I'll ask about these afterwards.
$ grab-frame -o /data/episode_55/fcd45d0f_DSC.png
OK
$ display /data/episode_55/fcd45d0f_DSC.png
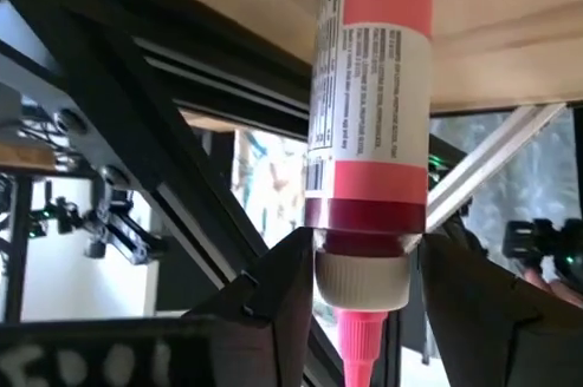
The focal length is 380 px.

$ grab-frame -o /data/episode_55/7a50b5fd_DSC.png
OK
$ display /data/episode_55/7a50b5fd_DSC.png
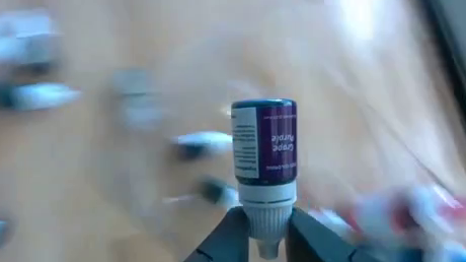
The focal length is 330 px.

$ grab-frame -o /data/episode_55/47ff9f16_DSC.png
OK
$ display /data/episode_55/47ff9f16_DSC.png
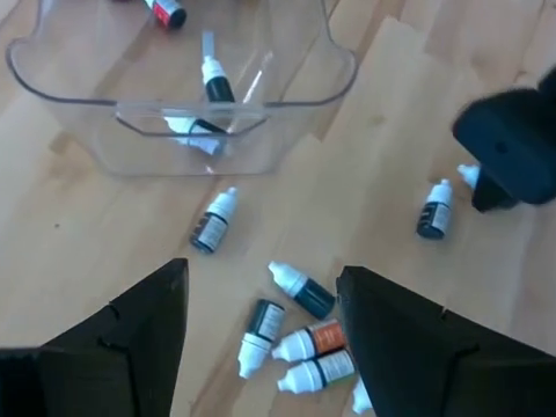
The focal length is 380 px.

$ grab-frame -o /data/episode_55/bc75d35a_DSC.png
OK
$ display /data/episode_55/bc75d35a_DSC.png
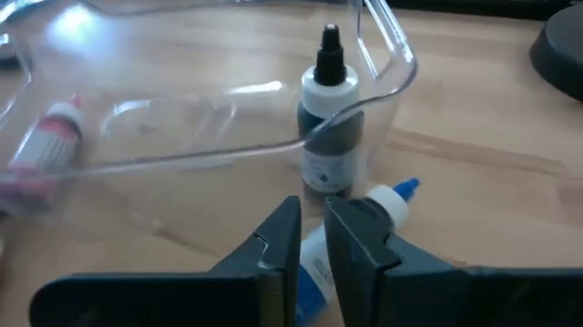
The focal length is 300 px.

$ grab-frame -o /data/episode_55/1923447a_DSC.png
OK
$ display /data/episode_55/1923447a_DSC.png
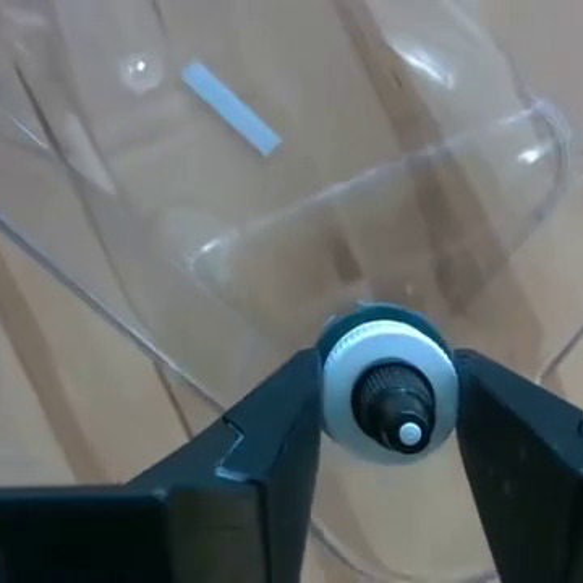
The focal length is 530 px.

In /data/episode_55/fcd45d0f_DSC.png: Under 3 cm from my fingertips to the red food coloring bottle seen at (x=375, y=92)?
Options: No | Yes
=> No
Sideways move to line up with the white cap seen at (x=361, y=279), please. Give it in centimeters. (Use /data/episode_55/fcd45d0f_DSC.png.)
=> 0.3 cm left
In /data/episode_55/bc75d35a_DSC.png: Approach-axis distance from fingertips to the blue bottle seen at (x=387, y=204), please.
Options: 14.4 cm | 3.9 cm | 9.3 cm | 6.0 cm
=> 6.0 cm
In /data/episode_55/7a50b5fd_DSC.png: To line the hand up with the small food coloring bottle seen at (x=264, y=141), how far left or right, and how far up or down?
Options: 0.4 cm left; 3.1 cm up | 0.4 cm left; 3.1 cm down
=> 0.4 cm left; 3.1 cm up
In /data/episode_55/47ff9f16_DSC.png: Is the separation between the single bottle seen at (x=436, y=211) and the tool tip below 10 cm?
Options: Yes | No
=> No
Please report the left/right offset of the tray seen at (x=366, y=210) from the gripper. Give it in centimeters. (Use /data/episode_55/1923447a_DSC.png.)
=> 0.3 cm left
